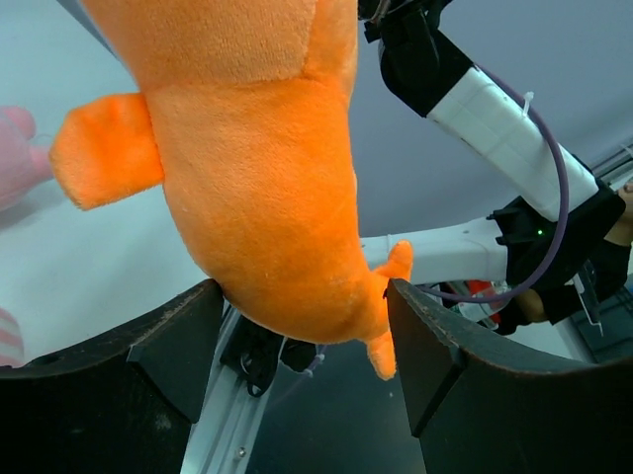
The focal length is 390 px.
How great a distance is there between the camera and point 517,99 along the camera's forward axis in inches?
13.54

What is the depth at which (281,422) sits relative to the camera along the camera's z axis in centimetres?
46.7

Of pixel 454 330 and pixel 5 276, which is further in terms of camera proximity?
pixel 5 276

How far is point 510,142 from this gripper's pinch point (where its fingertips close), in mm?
284

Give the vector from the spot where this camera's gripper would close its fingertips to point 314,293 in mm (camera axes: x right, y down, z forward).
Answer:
(4, 1, -16)

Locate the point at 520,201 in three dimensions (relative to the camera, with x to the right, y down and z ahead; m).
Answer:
(0.221, -0.045, 0.422)

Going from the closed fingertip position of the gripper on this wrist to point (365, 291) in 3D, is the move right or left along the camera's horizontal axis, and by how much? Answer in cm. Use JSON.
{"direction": "right", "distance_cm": 2.3}

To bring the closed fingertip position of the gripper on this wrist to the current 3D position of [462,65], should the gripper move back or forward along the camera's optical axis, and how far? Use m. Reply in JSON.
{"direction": "forward", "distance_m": 0.157}

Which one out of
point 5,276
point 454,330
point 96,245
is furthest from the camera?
point 96,245

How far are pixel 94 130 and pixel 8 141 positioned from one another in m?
0.29

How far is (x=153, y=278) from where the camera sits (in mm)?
447

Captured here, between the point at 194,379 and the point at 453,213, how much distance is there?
699mm

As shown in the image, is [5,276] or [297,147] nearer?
[297,147]

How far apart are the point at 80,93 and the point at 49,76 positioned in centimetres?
3.7

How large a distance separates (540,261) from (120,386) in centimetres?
41.4

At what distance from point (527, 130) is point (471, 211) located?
16.24 inches

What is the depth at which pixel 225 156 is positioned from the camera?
0.11 meters

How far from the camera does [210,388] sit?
421mm

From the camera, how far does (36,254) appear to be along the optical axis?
0.36 m

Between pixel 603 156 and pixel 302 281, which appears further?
pixel 603 156

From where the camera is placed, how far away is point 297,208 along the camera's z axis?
0.386ft

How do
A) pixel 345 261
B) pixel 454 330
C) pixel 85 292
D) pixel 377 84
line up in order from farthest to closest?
pixel 377 84
pixel 85 292
pixel 345 261
pixel 454 330

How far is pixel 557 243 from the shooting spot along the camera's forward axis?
362mm

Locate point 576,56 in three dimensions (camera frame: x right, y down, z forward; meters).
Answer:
(0.384, -0.278, 0.573)

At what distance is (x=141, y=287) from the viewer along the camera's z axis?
42.9 centimetres

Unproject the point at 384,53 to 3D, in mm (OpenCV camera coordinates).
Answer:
(51, -147, 300)

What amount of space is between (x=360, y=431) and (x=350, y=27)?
56.8 centimetres
